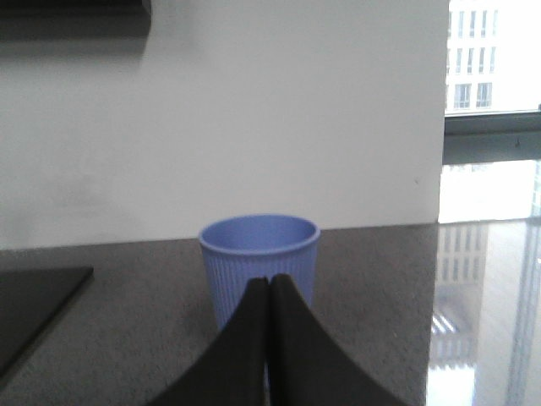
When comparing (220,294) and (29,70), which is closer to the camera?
(220,294)

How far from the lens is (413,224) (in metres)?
0.610

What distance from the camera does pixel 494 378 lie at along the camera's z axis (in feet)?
0.956

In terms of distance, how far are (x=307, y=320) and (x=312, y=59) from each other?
504 mm

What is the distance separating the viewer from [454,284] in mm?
433

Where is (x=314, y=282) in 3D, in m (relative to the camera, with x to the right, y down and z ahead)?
(0.050, 0.097, 0.449)

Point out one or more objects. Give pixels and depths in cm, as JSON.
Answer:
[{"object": "pale blue cup", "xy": [259, 254], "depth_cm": 24.6}]

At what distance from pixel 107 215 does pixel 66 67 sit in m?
0.199

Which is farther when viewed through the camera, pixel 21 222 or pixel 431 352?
pixel 21 222

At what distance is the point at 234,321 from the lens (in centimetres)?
8.6

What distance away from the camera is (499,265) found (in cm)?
47.9

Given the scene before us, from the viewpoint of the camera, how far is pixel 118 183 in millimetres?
571

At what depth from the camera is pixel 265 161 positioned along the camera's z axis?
0.579 metres

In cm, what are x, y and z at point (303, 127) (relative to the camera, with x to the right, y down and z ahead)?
(4.8, -9.0, 56.9)

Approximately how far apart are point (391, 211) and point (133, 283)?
0.369 m

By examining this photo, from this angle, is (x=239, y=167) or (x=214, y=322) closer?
(x=214, y=322)

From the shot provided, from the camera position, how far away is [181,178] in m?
0.576

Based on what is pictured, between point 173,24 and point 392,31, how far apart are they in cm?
28.0
